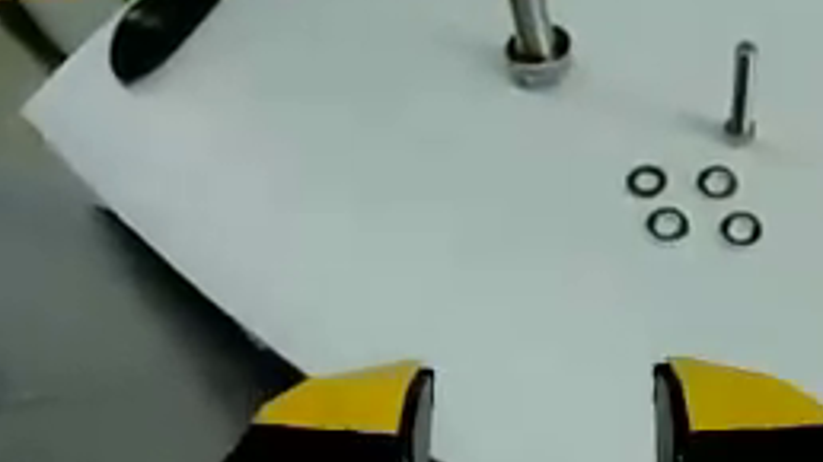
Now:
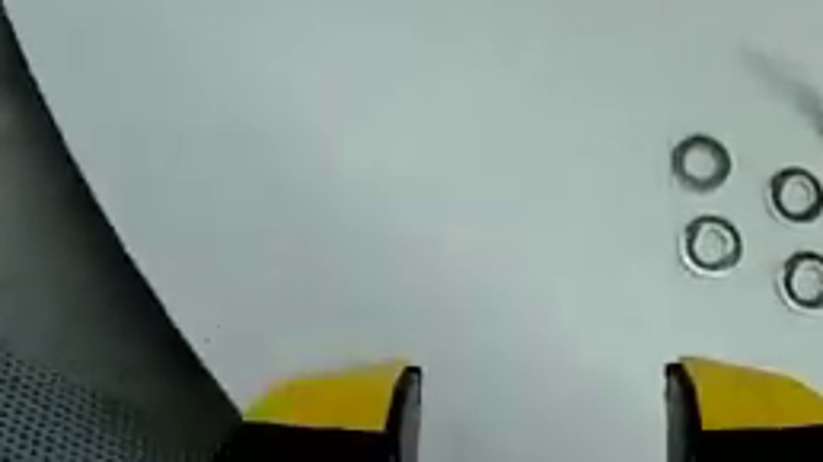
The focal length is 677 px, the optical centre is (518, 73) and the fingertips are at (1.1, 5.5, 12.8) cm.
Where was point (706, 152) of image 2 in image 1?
[649, 174]
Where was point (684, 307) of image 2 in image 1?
[654, 269]
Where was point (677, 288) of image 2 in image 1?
[647, 258]
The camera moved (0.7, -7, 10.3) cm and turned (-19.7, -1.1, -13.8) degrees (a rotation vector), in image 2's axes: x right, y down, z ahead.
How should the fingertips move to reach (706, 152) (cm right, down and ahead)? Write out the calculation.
Match in image 1: (649, 174)
Lens distortion: small
With the camera's turn undone = (649, 174) rotated by (19.7, 1.1, 13.8) degrees = (663, -29)
Shift in y = -29 - 152 = -181 px
Pixels from centre = -29 - 73 = -102 px
Depth = (focal length × move down - pixels from centre × move ahead) / shift = (677 × (-7) - (-102) × 10.3) / (-181) = (-4739 - (-1050.6)) / (-181) = -3688.4 / (-181) = 20.4 cm
Right of the camera ≈ 5.9 cm
Down from the camera ≈ 2.5 cm
Offset = (right, down, depth) - fingertips = (5.9, 2.5, 20.4) - (1.1, 5.5, 12.8) = (4.8, -3.0, 7.6) cm
Between the fingers? no
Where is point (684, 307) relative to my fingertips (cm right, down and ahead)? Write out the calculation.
Match in image 1: (654, 269)
Lens distortion: noticeable, but triangulation still works here
With the camera's turn undone = (654, 269) rotated by (19.7, 1.1, 13.8) degrees = (640, 60)
Shift in y = 60 - 307 = -247 px
Pixels from centre = 60 - 73 = -13 px
Depth = (focal length × move down - pixels from centre × move ahead) / shift = (677 × (-7) - (-13) × 10.3) / (-247) = (-4739 - (-133.9)) / (-247) = -4605.1 / (-247) = 18.6 cm
Right of the camera ≈ 4.9 cm
Down from the camera ≈ 6.9 cm
Offset = (right, down, depth) - fingertips = (4.9, 6.9, 18.6) - (1.1, 5.5, 12.8) = (3.8, 1.4, 5.8) cm
Between the fingers? no
